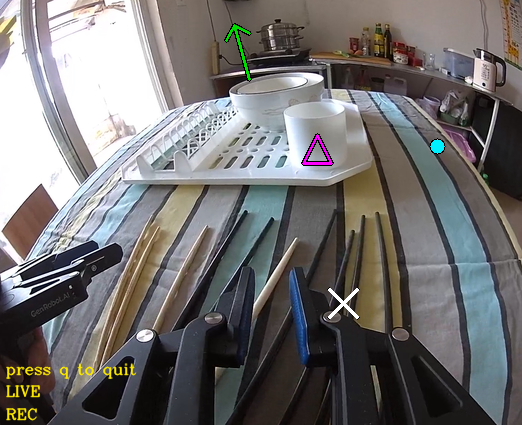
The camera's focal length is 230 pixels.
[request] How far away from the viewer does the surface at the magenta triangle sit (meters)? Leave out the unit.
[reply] 0.217
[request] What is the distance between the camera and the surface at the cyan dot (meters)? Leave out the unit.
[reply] 0.261
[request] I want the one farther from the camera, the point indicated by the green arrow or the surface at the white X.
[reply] point indicated by the green arrow
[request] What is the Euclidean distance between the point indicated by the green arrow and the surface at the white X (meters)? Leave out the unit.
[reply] 1.825
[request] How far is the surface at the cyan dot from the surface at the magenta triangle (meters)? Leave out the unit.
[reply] 0.226
